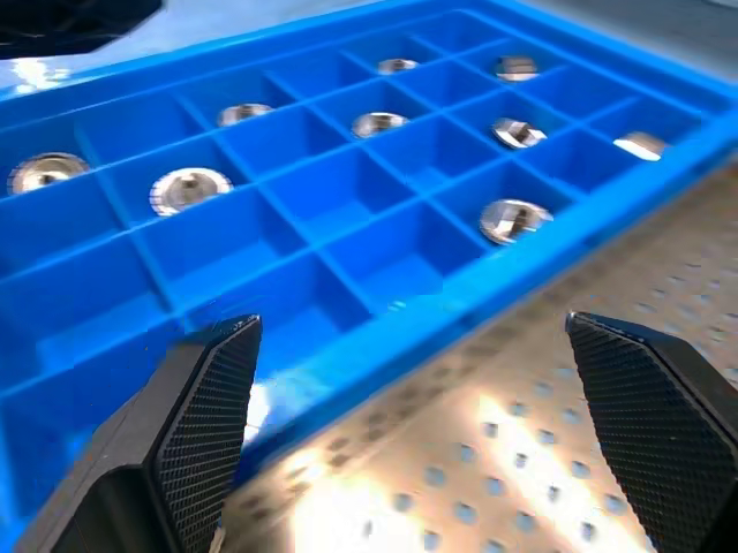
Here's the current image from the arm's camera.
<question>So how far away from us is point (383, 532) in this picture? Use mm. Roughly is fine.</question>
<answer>154</answer>
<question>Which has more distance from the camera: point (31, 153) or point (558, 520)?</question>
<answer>point (31, 153)</answer>
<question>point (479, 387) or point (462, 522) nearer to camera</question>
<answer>point (462, 522)</answer>
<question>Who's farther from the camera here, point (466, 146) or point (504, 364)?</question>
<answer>point (466, 146)</answer>
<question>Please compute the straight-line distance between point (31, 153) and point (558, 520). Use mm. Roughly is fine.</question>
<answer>302</answer>
